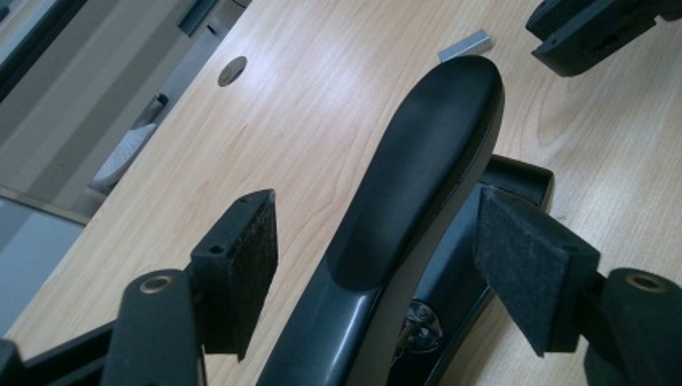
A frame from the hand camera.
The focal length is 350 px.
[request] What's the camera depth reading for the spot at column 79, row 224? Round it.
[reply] 127 centimetres
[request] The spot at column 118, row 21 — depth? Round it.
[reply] 120 centimetres
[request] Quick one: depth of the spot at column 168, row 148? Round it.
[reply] 44 centimetres
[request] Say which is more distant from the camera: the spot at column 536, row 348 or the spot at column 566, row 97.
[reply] The spot at column 566, row 97
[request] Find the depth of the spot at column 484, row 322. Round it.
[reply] 18 centimetres
